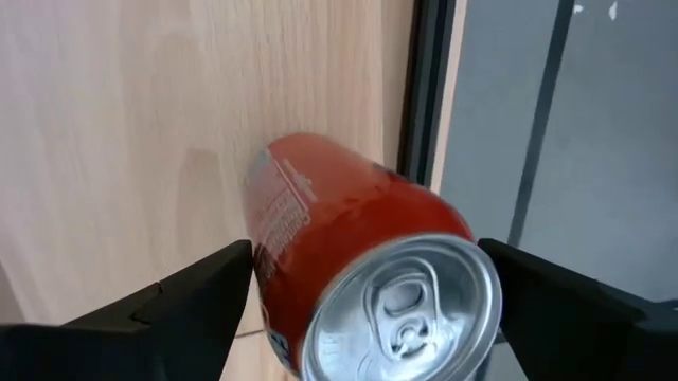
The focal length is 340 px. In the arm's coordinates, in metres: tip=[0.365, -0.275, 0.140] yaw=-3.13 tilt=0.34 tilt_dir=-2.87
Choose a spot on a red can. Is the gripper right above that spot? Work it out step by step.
Red can: pixel (339, 264)
Spot straight below the gripper: (371, 250)
Gap right in the image ≈ -0.019 m
Gap up in the image ≈ 0.011 m, ignoring height (the point only appears below the landing spot because of the viewpoint)
Image right, in the arm's axes = (cos(yaw), sin(yaw)) = (cos(-3.13), sin(-3.13)) = (-1.000, -0.012)
Image up, in the arm's axes = (-sin(yaw), cos(yaw)) = (0.012, -1.000)
Move = gap right × image right + gap up × image up = -0.019 × (-1.000, -0.012) + 0.011 × (0.012, -1.000) = (0.019, -0.011) m
Target = tip + move = (0.365, -0.275) + (0.019, -0.011) = (0.384, -0.286) m
Length of the move = √(0.019² + (-0.011)²) = 0.022 m
Lined up (within 0.02 m)? 0.022 ≥ 0.02, so no
